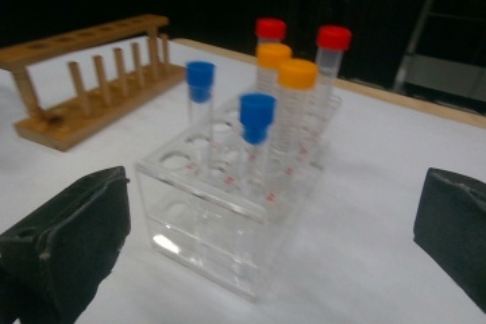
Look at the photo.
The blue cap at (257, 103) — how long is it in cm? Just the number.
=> 2.2
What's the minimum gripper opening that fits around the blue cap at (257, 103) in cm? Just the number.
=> 1.4
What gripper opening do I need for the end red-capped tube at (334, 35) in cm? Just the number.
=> 2.2
